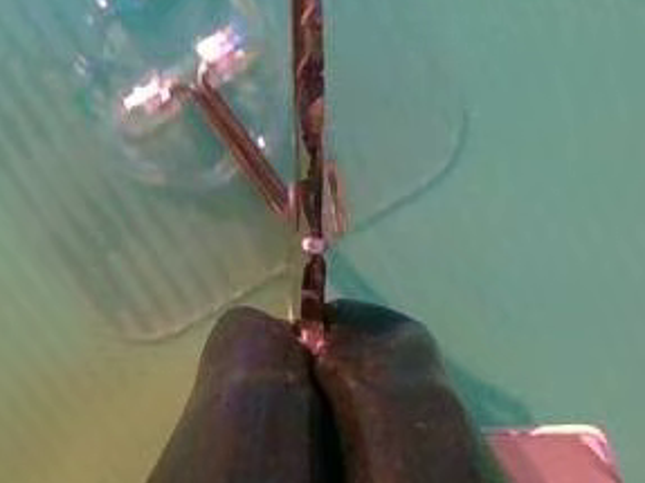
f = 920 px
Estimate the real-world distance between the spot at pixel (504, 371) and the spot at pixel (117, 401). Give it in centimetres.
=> 5 cm
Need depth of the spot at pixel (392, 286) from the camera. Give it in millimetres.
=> 123 mm
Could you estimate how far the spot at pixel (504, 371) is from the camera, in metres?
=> 0.13 m
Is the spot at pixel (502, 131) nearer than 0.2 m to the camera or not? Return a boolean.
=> true
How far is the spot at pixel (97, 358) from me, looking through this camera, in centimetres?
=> 12 cm
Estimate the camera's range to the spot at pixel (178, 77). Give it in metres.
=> 0.11 m
